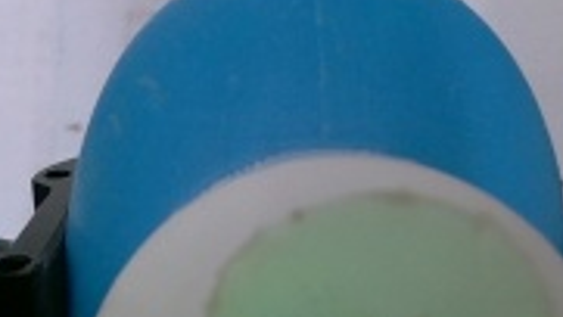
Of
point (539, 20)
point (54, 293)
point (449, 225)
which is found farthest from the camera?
point (539, 20)

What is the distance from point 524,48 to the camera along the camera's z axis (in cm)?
31.6

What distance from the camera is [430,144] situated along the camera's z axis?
0.255 ft

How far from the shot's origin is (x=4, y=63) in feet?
1.085

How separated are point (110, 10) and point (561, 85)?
0.699 feet

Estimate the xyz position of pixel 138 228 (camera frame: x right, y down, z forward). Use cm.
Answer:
(-1.7, 0.8, 7.7)

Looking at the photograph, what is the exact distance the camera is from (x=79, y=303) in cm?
8.4

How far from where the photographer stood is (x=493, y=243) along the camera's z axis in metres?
0.062

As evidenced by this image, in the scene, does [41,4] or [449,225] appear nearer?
[449,225]

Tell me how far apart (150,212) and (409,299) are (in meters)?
0.032

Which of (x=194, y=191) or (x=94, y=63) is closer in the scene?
(x=194, y=191)

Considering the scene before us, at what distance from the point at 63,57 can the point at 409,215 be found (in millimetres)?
298

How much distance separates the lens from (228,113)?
77mm

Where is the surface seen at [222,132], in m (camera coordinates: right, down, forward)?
(-0.007, -0.003, 0.076)

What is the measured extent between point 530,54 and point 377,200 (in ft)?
0.913

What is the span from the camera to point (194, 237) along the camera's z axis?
0.063 m

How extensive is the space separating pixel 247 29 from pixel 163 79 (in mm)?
12

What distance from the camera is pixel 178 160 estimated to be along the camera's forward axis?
77 millimetres

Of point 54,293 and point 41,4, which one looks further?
point 41,4

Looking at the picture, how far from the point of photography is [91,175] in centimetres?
8.5

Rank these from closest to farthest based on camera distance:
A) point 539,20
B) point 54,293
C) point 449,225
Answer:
point 449,225, point 54,293, point 539,20

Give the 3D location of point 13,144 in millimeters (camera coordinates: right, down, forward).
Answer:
(-136, -7, 332)
